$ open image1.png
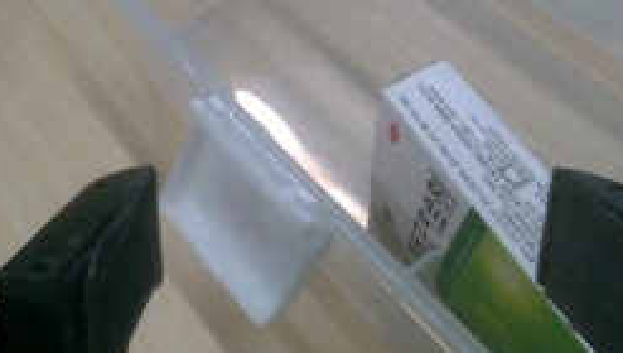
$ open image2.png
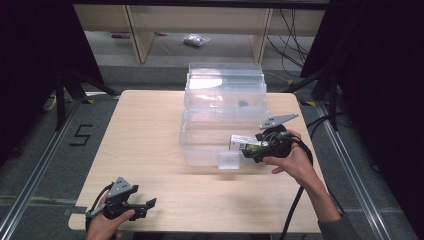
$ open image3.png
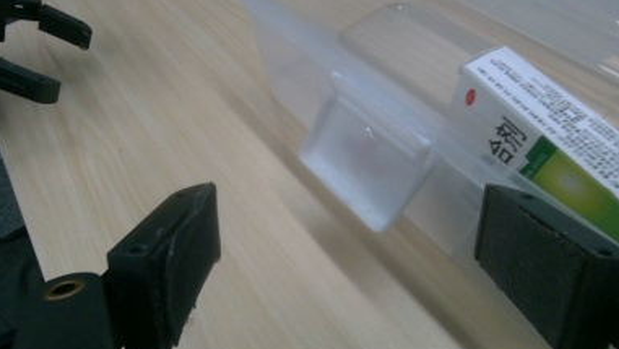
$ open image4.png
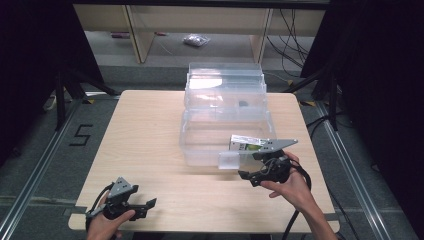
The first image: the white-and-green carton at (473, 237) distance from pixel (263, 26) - 20.7 centimeters
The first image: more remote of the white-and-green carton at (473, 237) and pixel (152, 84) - pixel (152, 84)
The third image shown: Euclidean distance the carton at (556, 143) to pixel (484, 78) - 4.4 centimeters
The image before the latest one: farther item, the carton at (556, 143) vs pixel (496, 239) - the carton at (556, 143)
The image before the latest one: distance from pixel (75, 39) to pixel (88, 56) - 3.5 centimeters
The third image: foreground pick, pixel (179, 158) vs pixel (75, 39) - pixel (179, 158)
